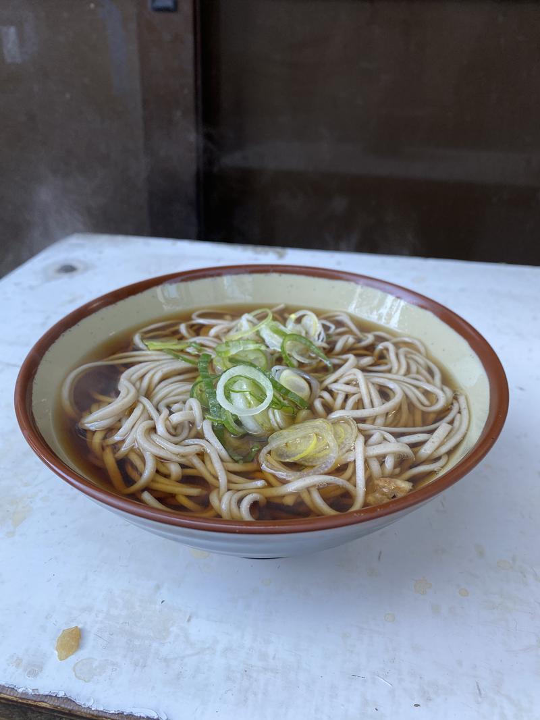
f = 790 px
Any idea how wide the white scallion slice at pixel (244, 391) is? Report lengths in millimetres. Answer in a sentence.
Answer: A gripper closing on the white scallion slice at pixel (244, 391) needs an opening of about 24 millimetres.
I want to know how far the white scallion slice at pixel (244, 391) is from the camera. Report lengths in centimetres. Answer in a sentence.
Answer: The white scallion slice at pixel (244, 391) is at a depth of 32.8 centimetres.
